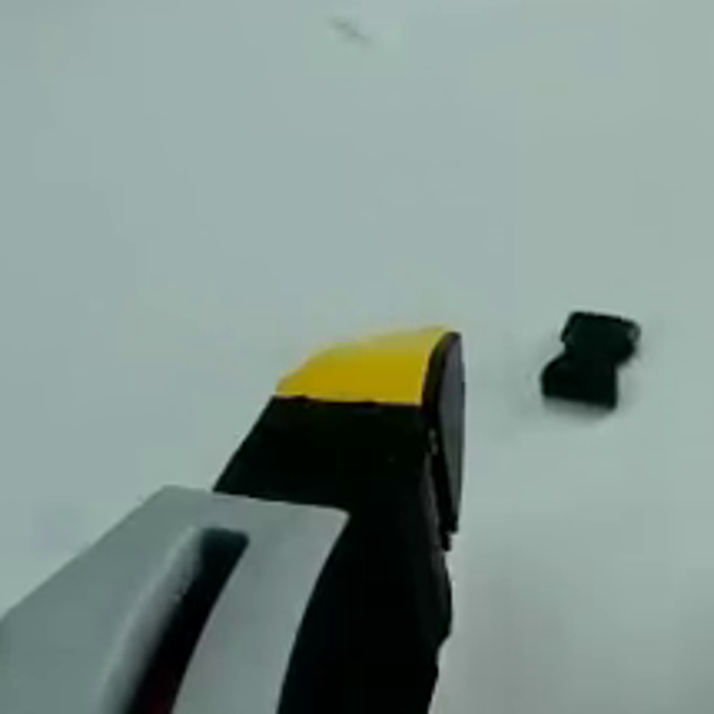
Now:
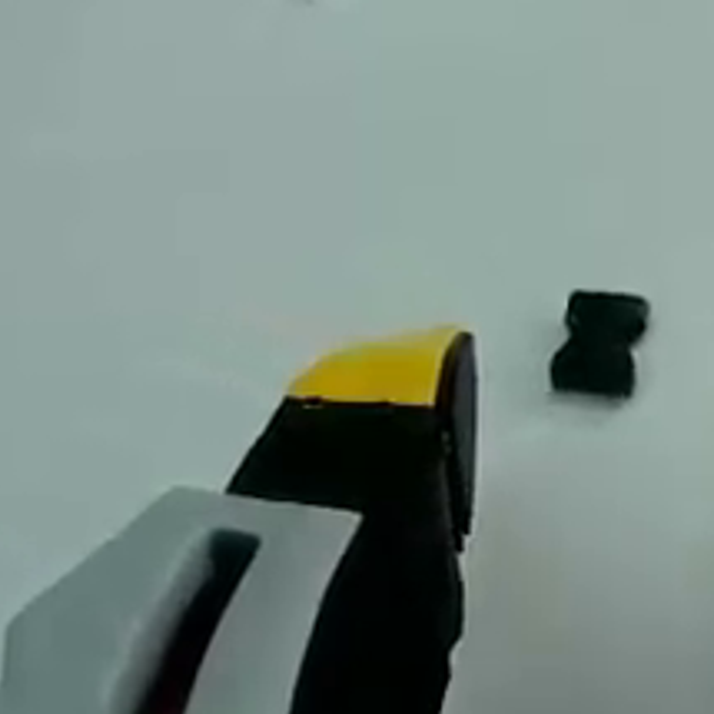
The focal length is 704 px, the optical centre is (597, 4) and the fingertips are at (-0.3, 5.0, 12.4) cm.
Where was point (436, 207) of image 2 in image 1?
[460, 229]
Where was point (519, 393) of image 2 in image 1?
[510, 400]
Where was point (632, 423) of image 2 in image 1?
[618, 431]
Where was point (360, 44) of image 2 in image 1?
[403, 81]
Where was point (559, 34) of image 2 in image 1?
[595, 80]
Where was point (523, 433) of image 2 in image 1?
[513, 439]
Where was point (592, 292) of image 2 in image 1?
[590, 314]
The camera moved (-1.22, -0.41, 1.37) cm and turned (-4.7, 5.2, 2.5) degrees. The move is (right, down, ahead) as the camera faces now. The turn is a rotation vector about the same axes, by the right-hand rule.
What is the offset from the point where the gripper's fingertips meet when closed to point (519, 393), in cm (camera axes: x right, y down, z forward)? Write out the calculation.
In image 1: (510, 400)
Lens distortion: too large to triangulate
Estimated depth ≈ 14.5 cm
Right of the camera ≈ -1.8 cm
Down from the camera ≈ 9.0 cm
Offset = (right, down, depth) − fingertips = (-1.8, 9.0, 14.5) − (-0.3, 5.0, 12.4) = (-1.5, 4.0, 2.1) cm
If I closed now, would that point be between the fingertips? no
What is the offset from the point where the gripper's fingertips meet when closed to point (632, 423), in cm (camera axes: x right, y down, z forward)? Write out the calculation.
In image 1: (618, 431)
Lens distortion: too large to triangulate
Estimated depth ≈ 13.7 cm
Right of the camera ≈ 0.8 cm
Down from the camera ≈ 9.3 cm
Offset = (right, down, depth) − fingertips = (0.8, 9.3, 13.7) − (-0.3, 5.0, 12.4) = (1.1, 4.3, 1.3) cm
If I closed now, would that point be between the fingertips? no
